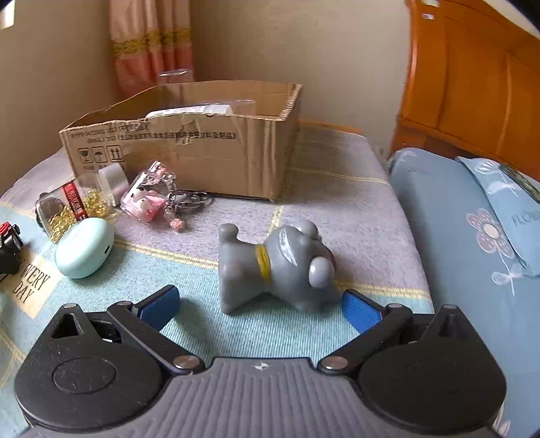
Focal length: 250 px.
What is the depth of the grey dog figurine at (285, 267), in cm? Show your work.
True span ≈ 6.1 cm
Opposite edges: (218, 270), (334, 265)
Apparent span = √((334 − 218)² + (270 − 265)²) = 116 px
Depth = focal length × true span / apparent span = 250 × 6.1 / 116 = 13.1 cm
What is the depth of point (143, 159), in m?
0.213
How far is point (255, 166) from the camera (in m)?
0.201
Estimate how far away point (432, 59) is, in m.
0.456
